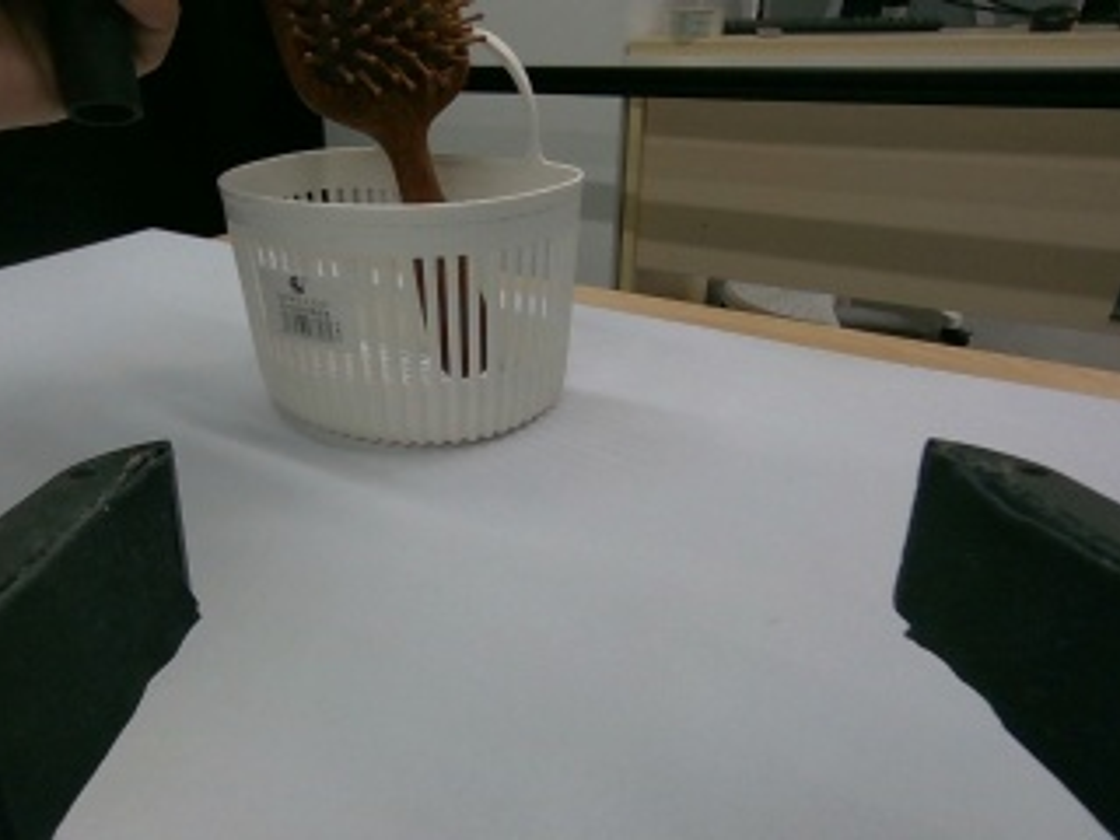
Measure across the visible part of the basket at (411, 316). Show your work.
Real span ~ 15.7 cm
Opposite edges: (260, 363), (583, 181)
Span in the image = sqrt((583 - 260)**2 + (363 - 181)**2) = 371 px
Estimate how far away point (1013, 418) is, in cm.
32.8
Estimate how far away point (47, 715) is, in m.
0.07
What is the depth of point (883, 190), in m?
1.25
